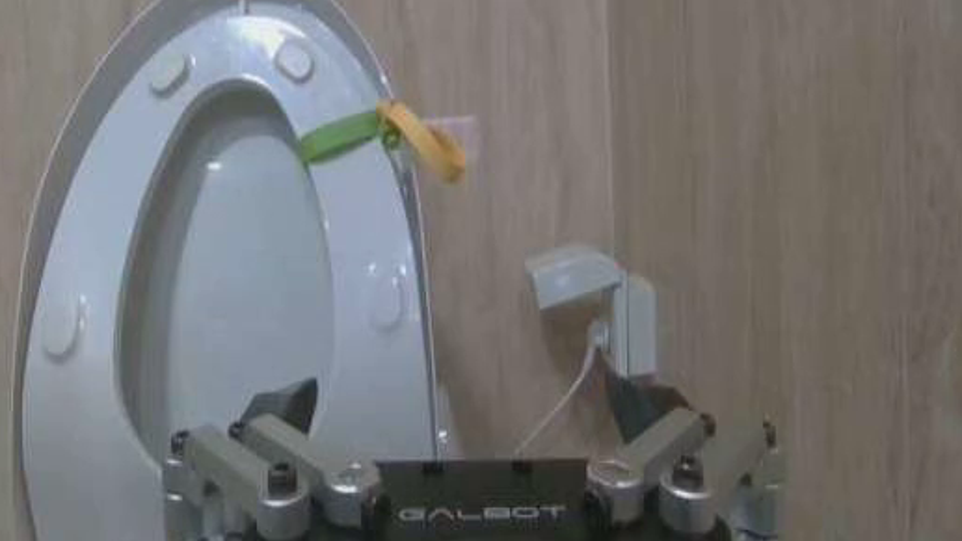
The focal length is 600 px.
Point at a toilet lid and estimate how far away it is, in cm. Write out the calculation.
Position in the image: (205, 272)
Opposite edges: (20, 294), (423, 262)
Size in the image = √((423 - 20)² + (294 - 262)²) = 404 px
Actual size ≈ 38.3 cm
Depth = focal length × actual size / size in the image = 600 × 38.3 / 404 = 56.9 cm
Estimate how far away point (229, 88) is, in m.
0.625
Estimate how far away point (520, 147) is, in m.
0.909
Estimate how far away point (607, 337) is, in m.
0.816
